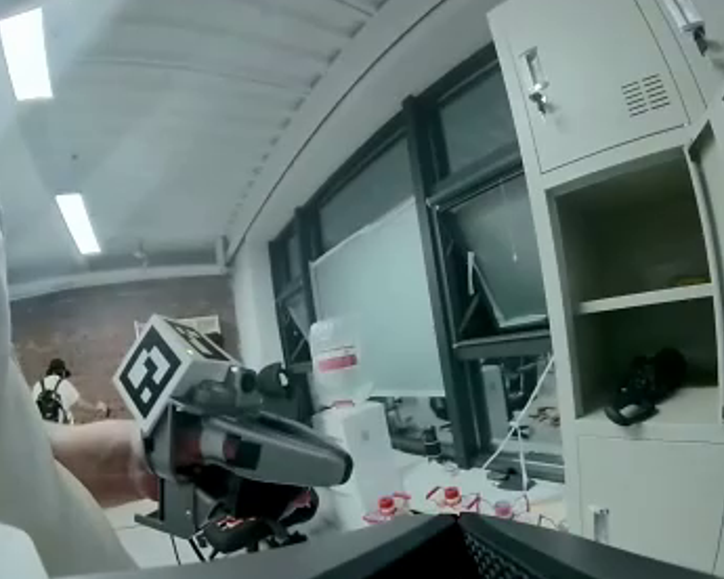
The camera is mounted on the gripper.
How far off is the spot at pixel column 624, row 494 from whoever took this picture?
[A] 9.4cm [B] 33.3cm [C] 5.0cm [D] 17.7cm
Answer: [B]
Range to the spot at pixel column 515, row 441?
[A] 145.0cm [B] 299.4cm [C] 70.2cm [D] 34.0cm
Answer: [A]
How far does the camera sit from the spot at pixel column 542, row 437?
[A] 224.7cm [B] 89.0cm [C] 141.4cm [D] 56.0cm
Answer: [C]
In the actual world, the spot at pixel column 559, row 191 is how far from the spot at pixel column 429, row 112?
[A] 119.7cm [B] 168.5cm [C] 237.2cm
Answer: [B]
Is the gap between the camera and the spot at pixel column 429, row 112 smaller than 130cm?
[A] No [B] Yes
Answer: [A]
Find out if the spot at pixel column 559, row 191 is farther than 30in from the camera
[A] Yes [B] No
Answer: [B]
